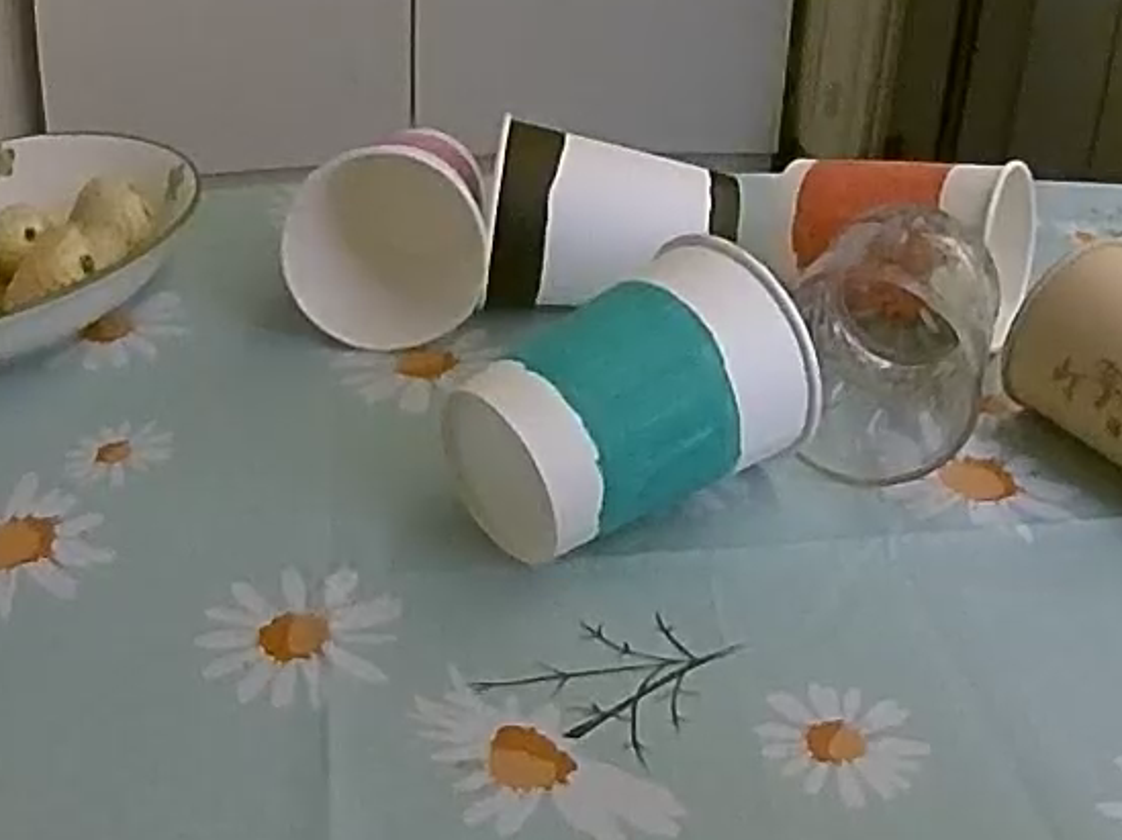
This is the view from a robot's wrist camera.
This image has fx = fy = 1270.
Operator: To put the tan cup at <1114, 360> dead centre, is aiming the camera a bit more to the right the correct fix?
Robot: yes
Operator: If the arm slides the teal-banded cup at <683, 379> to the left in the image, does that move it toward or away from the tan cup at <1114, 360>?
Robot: away from
